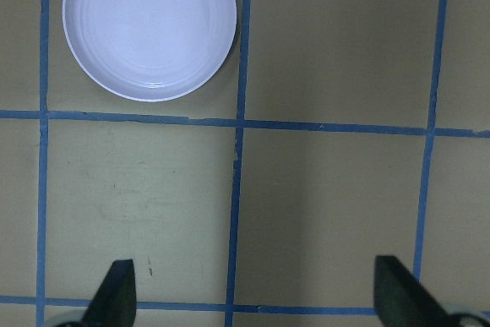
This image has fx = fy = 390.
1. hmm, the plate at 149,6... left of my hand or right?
Left
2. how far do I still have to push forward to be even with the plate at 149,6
13.0 in
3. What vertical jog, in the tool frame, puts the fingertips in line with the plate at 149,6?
6.5 in up
